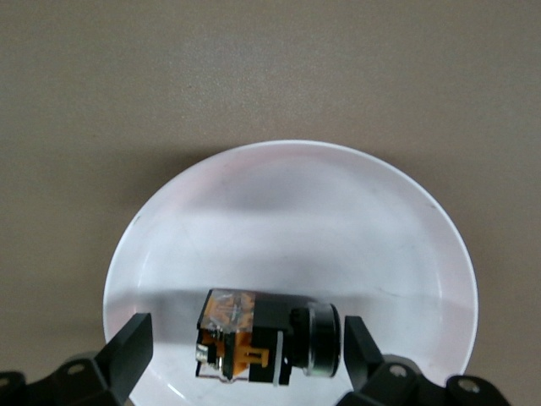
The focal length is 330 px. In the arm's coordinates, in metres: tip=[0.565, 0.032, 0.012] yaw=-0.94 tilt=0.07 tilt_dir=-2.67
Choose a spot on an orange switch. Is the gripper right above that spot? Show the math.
Orange switch: pixel (266, 342)
Going straight down, the gripper lands at: (251, 323)
Offset right in the picture: about 0.008 m
Offset up in the picture: about 0.003 m
Picture right, in the arm's axes = (cos(yaw), sin(yaw)) = (cos(-0.94), sin(-0.94)) = (0.590, -0.808)
Picture up, in the arm's axes = (-sin(yaw), cos(yaw)) = (0.808, 0.590)
Move = offset right * picture right + offset up * picture up = 0.008 * (0.590, -0.808) + 0.003 * (0.808, 0.590) = (0.007, -0.005) m
Goal = tip + move = (0.565, 0.032) + (0.007, -0.005) = (0.572, 0.027) m
Distance to move = sqrt(0.007^2 + (-0.005)^2) = 0.009 m
Lined up (within 0.02 m)? 0.009 < 0.02, so yes
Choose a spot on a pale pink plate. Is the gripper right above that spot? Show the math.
Pale pink plate: pixel (297, 219)
Going straight down, the gripper lands at: (251, 323)
Offset right in the picture: about 0.024 m
Offset up in the picture: about 0.050 m
Picture right, in the arm's axes = (cos(yaw), sin(yaw)) = (cos(-0.94), sin(-0.94)) = (0.590, -0.808)
Picture up, in the arm's axes = (-sin(yaw), cos(yaw)) = (0.808, 0.590)
Move = offset right * picture right + offset up * picture up = 0.024 * (0.590, -0.808) + 0.050 * (0.808, 0.590) = (0.055, 0.010) m
Goal = tip + move = (0.565, 0.032) + (0.055, 0.010) = (0.620, 0.042) m
Distance to move = sqrt(0.055^2 + 0.010^2) = 0.056 m
Lined up (within 0.02 m)? 0.056 >= 0.02, so no
